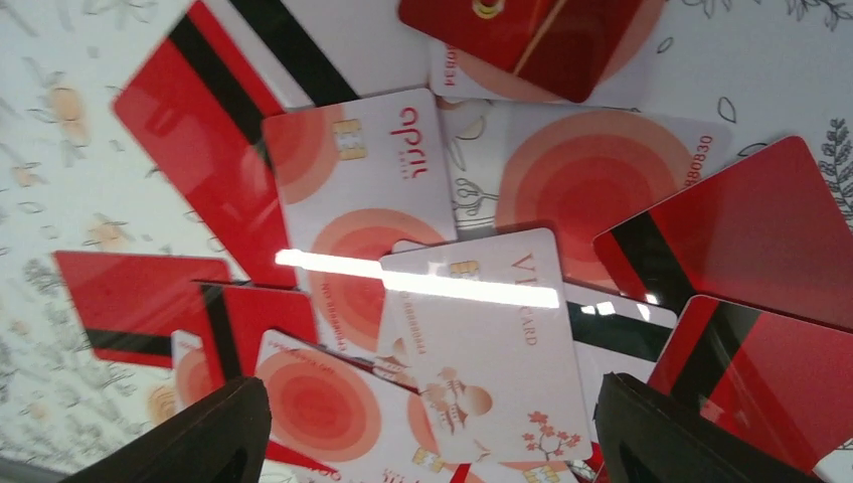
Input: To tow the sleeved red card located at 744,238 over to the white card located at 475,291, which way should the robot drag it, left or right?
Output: Left.
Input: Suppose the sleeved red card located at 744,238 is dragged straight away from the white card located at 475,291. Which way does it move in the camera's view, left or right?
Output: Right.
